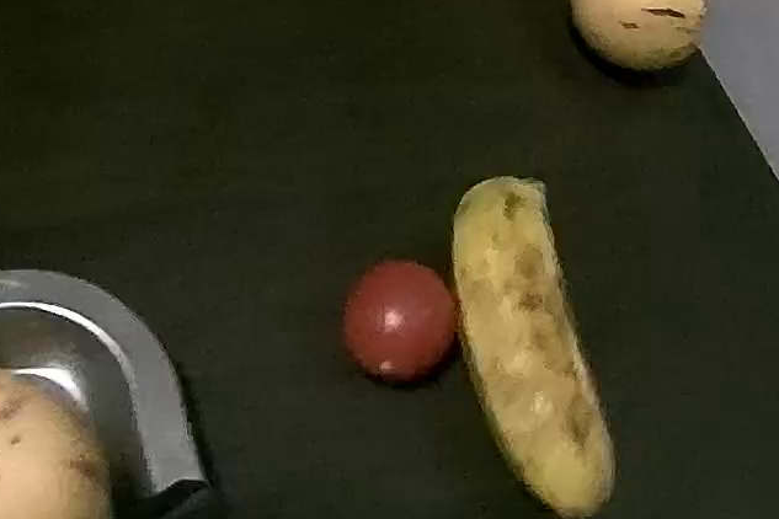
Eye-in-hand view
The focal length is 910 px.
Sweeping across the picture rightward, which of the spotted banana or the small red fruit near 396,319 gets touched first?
the small red fruit
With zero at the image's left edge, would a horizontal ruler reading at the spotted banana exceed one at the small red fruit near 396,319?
yes
